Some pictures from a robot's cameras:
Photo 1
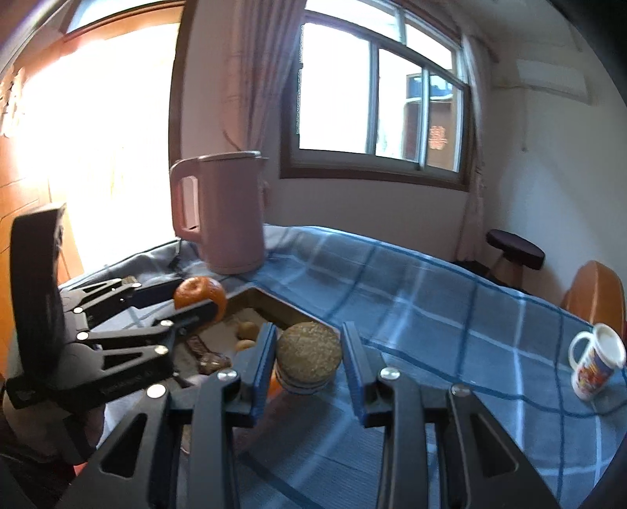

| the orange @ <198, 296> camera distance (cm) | 17.8 |
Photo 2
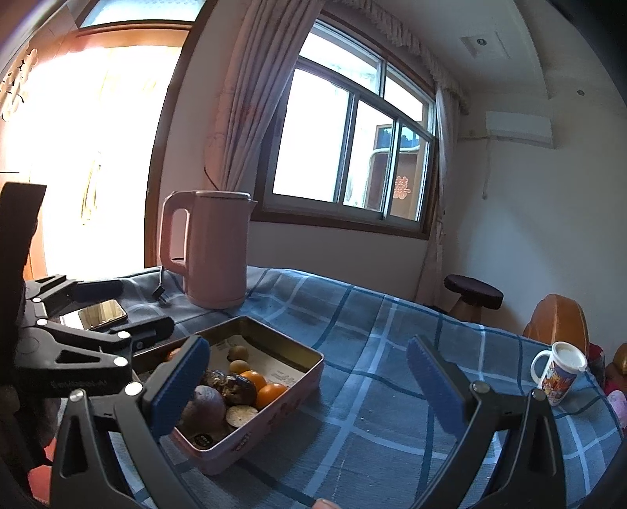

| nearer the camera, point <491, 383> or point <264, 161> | point <491, 383> |
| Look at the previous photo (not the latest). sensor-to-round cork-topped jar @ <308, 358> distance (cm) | 10.9 |
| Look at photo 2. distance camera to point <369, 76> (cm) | 142.1 |
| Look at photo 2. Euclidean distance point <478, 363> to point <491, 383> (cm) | 5.4 |
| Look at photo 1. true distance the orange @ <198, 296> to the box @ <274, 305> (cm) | 14.8 |
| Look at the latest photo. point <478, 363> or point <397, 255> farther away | point <397, 255> |
